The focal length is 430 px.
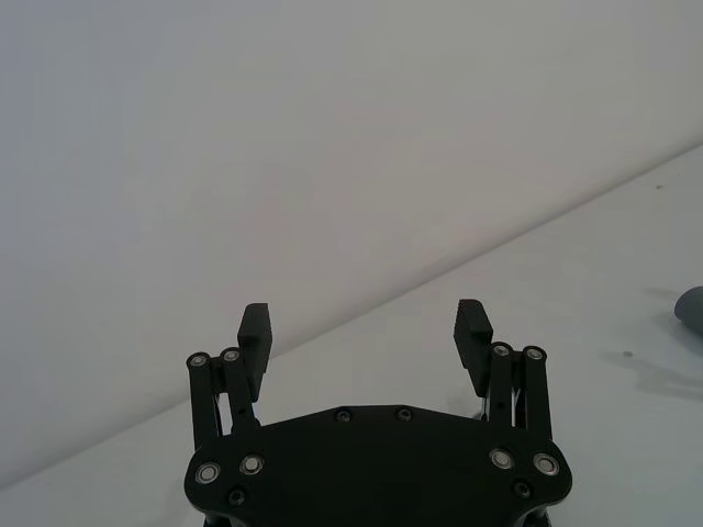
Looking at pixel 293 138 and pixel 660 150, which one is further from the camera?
pixel 660 150

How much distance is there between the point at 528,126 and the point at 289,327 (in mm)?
313

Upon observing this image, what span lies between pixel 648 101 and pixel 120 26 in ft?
1.80

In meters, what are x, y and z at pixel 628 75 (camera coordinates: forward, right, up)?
(0.471, 0.306, 0.209)

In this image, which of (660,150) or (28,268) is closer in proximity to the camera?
(28,268)

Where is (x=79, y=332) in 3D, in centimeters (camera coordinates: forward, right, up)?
(29.5, -18.7, -4.6)

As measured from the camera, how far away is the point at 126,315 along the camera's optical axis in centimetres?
30.8

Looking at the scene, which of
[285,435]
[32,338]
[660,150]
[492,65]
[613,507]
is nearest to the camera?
[285,435]

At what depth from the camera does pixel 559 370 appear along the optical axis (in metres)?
0.28

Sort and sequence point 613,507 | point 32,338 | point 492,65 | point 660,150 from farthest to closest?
point 660,150, point 492,65, point 32,338, point 613,507

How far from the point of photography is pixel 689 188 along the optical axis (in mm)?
483

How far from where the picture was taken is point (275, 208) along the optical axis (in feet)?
1.09

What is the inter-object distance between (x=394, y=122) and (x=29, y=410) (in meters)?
0.35

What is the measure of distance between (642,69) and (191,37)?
1.568 feet

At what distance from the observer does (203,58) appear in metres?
0.27

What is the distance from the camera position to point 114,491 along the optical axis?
25.6 centimetres

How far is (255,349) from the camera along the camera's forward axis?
148 millimetres

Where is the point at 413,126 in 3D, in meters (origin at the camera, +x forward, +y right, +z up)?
(0.370, 0.054, 0.119)

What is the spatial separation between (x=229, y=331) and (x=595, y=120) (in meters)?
0.45

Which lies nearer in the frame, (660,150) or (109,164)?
(109,164)

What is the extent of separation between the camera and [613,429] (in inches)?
9.33

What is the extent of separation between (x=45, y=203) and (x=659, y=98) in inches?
24.66

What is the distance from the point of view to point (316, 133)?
32.8 cm
